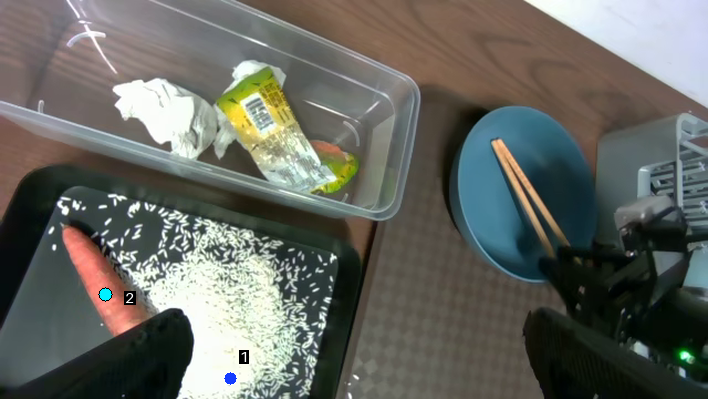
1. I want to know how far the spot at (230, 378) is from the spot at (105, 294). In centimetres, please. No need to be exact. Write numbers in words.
Thirteen centimetres
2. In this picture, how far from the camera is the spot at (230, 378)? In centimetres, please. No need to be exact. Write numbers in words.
Thirty-two centimetres
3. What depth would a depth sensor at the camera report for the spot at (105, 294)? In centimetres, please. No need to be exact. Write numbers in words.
Twenty-eight centimetres
